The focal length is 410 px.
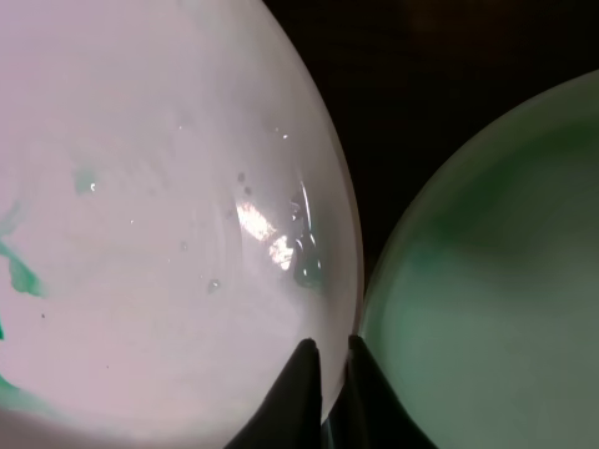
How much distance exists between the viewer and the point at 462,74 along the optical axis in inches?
4.96

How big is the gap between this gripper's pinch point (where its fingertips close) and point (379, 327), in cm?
5.2

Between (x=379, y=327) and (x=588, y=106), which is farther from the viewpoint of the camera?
(x=379, y=327)

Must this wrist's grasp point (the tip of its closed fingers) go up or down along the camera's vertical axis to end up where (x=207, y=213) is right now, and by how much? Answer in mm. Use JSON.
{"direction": "up", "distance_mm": 38}

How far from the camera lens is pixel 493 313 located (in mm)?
137

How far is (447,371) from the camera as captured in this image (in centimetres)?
14.1

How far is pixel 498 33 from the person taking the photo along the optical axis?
123mm

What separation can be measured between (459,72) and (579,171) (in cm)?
4.9

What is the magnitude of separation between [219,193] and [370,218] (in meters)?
0.05

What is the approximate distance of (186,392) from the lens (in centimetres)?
14.6

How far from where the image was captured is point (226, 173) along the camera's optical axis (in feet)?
0.42

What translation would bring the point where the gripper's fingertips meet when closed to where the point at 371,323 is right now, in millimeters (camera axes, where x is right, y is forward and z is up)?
(20, 47, 0)

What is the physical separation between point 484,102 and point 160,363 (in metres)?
0.14

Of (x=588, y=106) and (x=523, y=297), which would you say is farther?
(x=523, y=297)

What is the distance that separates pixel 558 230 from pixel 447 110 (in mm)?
54

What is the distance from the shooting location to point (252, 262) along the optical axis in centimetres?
13.3

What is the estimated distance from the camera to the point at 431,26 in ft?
0.41

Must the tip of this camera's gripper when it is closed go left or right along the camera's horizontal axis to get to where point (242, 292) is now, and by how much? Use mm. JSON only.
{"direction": "left", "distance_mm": 24}

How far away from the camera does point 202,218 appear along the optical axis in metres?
0.13

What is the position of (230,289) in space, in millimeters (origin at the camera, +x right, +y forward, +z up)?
(-23, 136, -22)

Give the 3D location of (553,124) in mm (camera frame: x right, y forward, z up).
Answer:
(77, 117, 31)

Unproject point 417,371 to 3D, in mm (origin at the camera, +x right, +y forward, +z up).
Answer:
(42, 143, -53)

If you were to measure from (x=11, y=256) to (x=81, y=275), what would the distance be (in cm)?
2.5

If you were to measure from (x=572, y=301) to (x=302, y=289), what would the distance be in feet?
0.30
